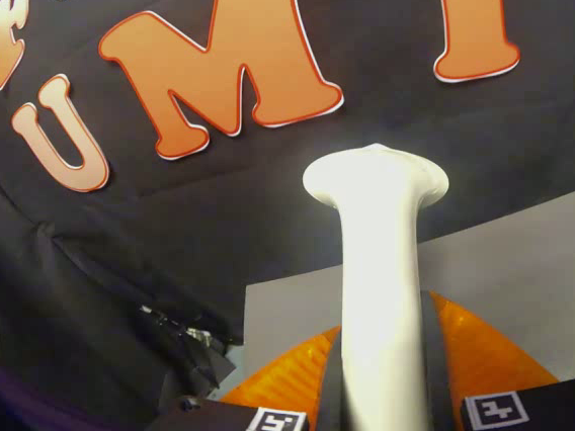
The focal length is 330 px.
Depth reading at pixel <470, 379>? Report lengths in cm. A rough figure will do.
roughly 7 centimetres
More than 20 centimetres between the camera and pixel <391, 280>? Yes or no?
no
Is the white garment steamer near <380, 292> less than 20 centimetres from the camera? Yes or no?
yes
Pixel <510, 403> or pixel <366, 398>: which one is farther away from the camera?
pixel <366, 398>
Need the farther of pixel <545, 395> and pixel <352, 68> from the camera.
pixel <352, 68>
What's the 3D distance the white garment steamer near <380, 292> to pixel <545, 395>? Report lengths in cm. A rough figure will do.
roughly 7 centimetres
